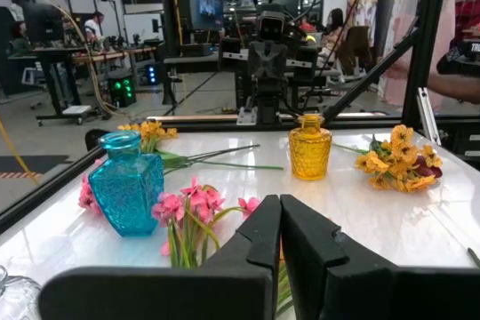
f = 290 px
1. Which way, rightward or leftward in the camera's view, must the small blue vase at (x=126, y=194) be slid to knock into the round yellow vase at (x=309, y=153)?
Rightward.
2. To move the view from the small blue vase at (x=126, y=194) over to the round yellow vase at (x=309, y=153), should the frame pan left or right?
Right.
